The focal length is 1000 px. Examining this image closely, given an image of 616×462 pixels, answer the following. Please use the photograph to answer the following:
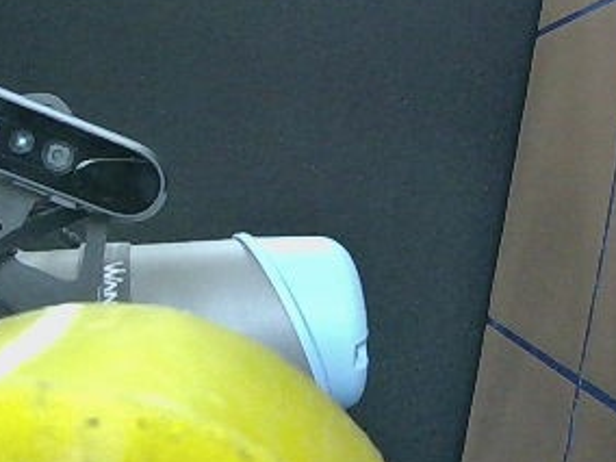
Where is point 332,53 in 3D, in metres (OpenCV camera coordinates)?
(0.035, -0.247, 1.379)

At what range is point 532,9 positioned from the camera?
1.38 m

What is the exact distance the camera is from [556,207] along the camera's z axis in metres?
1.16

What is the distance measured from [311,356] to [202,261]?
62 mm

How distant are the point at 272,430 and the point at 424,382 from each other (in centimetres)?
132.7

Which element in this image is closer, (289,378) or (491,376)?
(289,378)

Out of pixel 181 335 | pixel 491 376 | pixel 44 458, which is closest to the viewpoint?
pixel 44 458

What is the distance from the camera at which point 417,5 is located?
137.6 cm

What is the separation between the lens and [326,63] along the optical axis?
4.528 feet

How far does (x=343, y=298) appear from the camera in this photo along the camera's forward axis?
445mm

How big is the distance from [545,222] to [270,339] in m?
0.82

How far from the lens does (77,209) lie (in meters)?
0.34

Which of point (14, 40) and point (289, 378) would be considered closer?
point (289, 378)

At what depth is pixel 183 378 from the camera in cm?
10.7

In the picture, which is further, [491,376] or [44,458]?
[491,376]

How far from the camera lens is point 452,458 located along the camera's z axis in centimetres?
141.6

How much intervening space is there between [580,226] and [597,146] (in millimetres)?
87

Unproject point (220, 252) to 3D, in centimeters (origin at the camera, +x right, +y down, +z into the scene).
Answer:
(-3.9, 0.9, 44.3)

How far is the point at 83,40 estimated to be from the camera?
136.6 centimetres

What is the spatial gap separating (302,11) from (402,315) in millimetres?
444

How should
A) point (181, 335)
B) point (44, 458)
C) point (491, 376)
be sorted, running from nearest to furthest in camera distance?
point (44, 458) < point (181, 335) < point (491, 376)

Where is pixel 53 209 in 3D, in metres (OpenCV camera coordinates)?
(-0.088, -0.008, 0.345)

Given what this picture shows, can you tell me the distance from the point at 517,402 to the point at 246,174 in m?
0.47
